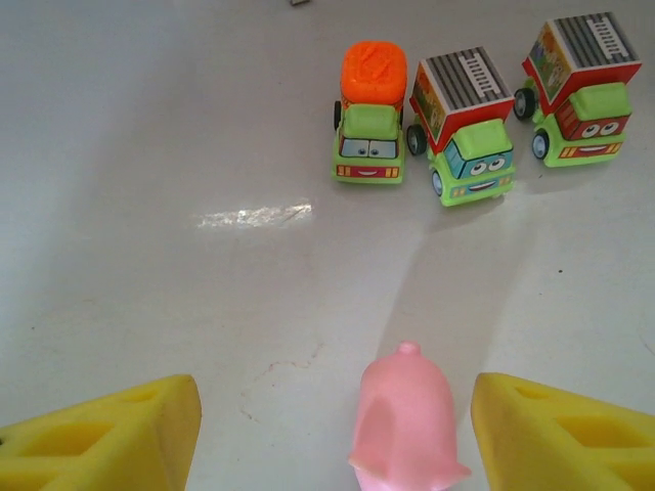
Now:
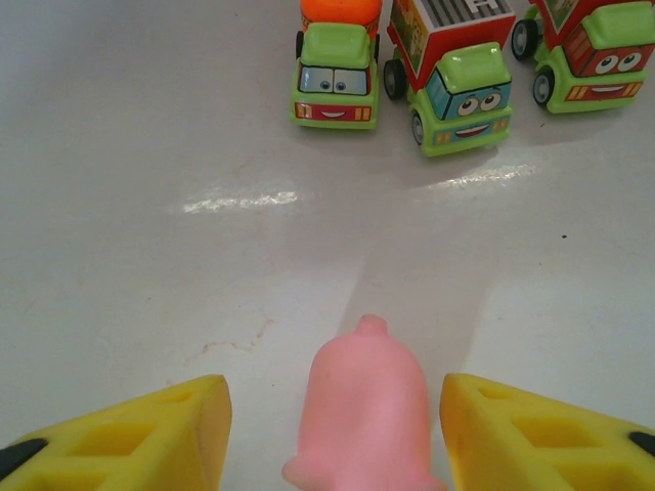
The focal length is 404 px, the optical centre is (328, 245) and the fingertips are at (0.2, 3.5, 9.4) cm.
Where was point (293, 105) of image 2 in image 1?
[334, 166]
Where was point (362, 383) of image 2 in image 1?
[403, 394]
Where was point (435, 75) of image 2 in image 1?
[451, 144]
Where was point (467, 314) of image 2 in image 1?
[483, 338]
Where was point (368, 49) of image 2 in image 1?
[397, 123]
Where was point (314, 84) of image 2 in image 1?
[353, 151]
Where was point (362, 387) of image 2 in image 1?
[404, 396]
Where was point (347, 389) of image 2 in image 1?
[392, 398]
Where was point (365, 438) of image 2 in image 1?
[408, 435]
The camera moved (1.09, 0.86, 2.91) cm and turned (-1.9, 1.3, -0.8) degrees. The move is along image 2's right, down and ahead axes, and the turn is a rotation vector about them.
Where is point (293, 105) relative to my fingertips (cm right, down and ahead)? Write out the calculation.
In image 1: (334, 166)
Lens distortion: small
With the camera's turn undone = (334, 166) rotated by (1.9, -1.3, 0.8) degrees = (326, 152)
Disparity in y = 152 - 105 = 47 px
Pixels from centre = 152 - 245 = -93 px
Depth = (focal length · move down - pixels from centre · move ahead) / disparity = (404 · 0.86 - (-93) · 2.91) / 47 = (347.44 - (-270.63)) / 47 = 618.07 / 47 = 13.2 cm
Right of the camera = (x - centre x) · depth / focal length = (293 - 328) · 13.2 / 404 = -1.1 cm
Down from the camera = (y - centre y) · depth / focal length = (105 - 245) · 13.2 / 404 = -4.6 cm
Offset = (right, down, depth) - fingertips = (-1.1, -4.6, 13.2) - (0.2, 3.5, 9.4) = (-1.3, -8.1, 3.8) cm
Between the fingers? no
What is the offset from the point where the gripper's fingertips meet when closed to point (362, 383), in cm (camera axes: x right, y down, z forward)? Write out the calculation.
In image 1: (403, 394)
Lens distortion: small
With the camera's turn undone = (403, 394) rotated by (1.9, -1.3, 0.8) degrees = (391, 379)
Disparity in x = 391 - 362 = 29 px
Pixels from centre = 391 - 328 = 63 px
Depth = (focal length · move right - pixels from centre · move ahead) / disparity = (404 · 1.09 - 63 · 2.91) / 29 = (440.36 - 183.33) / 29 = 257.03 / 29 = 8.9 cm
Right of the camera = (x - centre x) · depth / focal length = (362 - 328) · 8.9 / 404 = 0.7 cm
Down from the camera = (y - centre y) · depth / focal length = (383 - 245) · 8.9 / 404 = 3.0 cm
Offset = (right, down, depth) - fingertips = (0.7, 3.0, 8.9) - (0.2, 3.5, 9.4) = (0.5, -0.5, -0.5) cm
Between the fingers? yes
